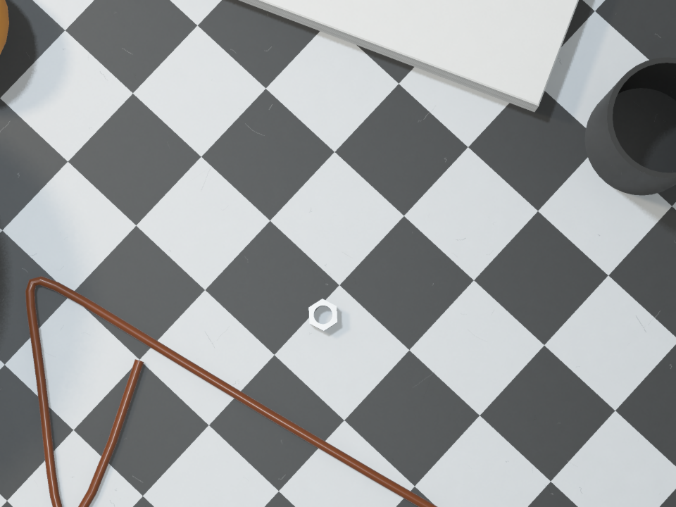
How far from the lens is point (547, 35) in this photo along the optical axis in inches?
34.14

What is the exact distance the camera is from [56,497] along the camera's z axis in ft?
2.831

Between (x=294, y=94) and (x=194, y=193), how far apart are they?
0.083 meters

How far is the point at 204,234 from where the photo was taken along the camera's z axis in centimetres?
88.0

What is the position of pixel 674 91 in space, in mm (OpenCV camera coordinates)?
(194, -94, 866)

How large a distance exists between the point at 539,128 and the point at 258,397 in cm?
22.8

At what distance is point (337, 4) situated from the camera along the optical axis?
2.852 feet

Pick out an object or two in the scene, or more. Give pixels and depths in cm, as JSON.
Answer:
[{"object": "nut", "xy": [318, 305], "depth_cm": 86.8}]

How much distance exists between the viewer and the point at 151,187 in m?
0.883

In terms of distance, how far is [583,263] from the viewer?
0.878 metres

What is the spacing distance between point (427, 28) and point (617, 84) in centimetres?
12.1

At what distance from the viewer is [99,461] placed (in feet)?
2.840

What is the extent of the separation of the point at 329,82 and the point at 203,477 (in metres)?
0.242

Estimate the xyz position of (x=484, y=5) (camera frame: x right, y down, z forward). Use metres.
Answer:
(0.084, -0.143, 0.869)

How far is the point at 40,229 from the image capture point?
88.1 cm
